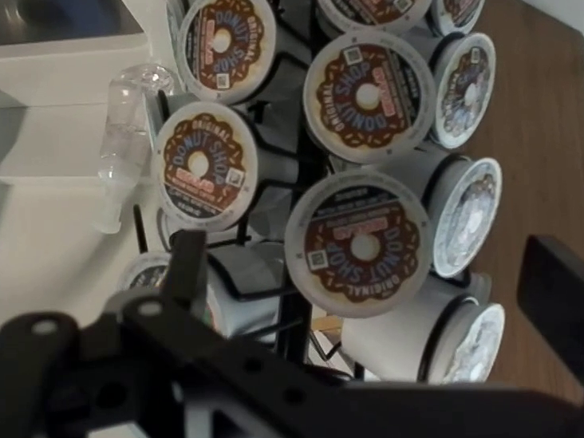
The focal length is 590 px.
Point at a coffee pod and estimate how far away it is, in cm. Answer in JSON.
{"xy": [360, 242], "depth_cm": 19.8}
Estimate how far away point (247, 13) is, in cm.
24.0
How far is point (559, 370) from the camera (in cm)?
36.8
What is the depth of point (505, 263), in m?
0.383
